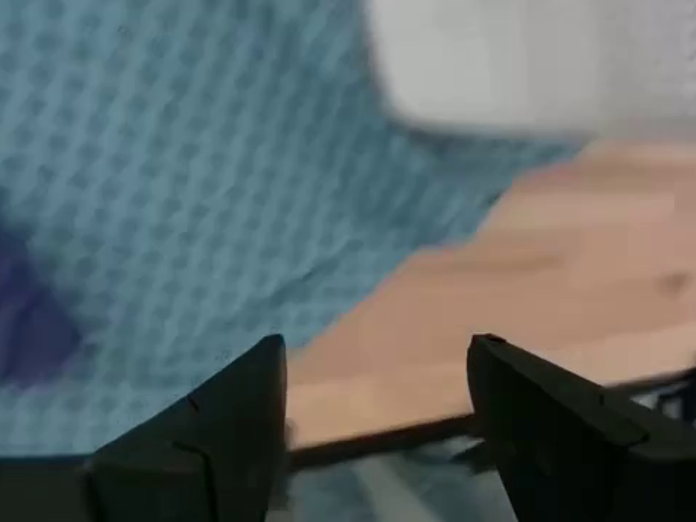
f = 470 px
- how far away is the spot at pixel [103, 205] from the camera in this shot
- 0.230 m.
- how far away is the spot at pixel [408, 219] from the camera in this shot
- 0.297 m.
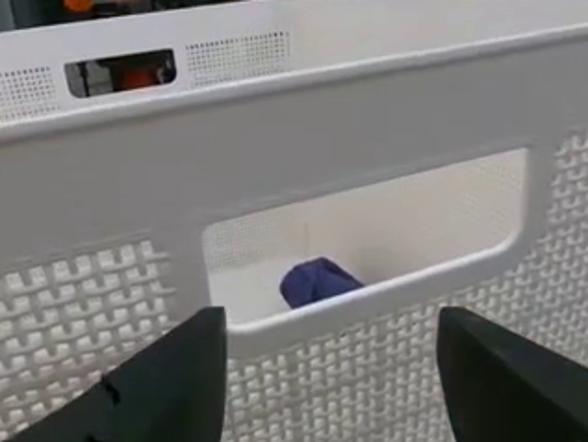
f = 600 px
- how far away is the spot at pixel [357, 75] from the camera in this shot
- 0.110 m.
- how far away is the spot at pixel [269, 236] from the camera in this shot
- 0.519 m.
